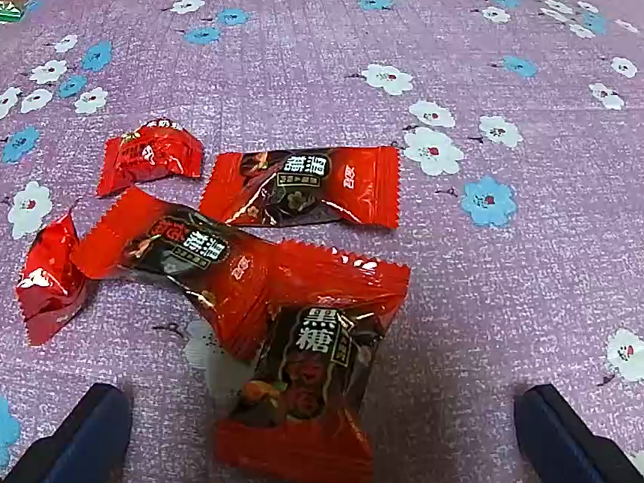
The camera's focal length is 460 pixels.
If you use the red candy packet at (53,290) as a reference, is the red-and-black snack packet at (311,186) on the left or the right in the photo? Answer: right
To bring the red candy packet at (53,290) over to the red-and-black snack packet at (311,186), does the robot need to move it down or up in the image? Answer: up
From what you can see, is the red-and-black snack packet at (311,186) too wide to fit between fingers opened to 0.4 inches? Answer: Yes.
